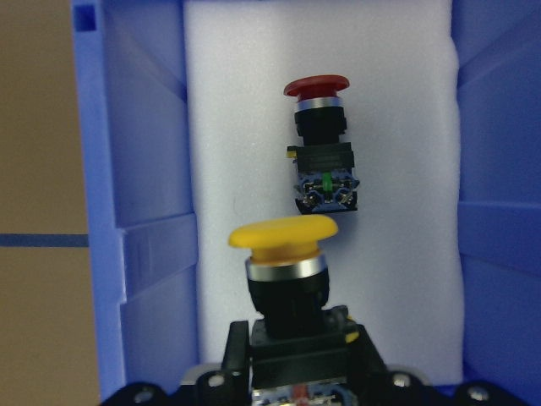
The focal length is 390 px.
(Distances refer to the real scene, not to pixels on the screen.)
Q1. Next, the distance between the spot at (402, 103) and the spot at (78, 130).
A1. 9.1 inches

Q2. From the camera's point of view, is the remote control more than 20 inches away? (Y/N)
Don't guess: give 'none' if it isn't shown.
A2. none

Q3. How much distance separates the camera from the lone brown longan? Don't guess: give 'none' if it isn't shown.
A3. none

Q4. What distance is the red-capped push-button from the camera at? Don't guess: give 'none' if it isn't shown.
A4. 8.8 inches

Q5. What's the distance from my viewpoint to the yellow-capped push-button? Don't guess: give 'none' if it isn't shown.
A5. 5.2 inches

